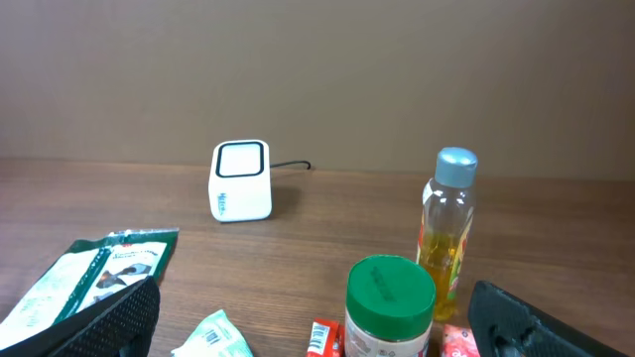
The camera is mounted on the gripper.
**Could you tell me how far to the left or right the long green foil packet @ (104, 264) is from the fingers? I need it in cm.**
Left by 24.5 cm.

**Could you tell me how far to the left or right the bottle @ (448, 206) is from the fingers? I need it in cm.**
Right by 11.4 cm.

**Could you tell me how far to the left or right the white cube barcode scanner @ (239, 188) is from the fingers? I need it in cm.**
Left by 10.7 cm.

**Suppose you drive the end effector forward by 14 cm. Would you still come up short of the long green foil packet @ (104, 264)?**
Yes.

**Along the gripper's pointing direction, how far is the fingertip plane from the white cube barcode scanner @ (239, 188)? I need it in cm.**
Roughly 33.2 cm.

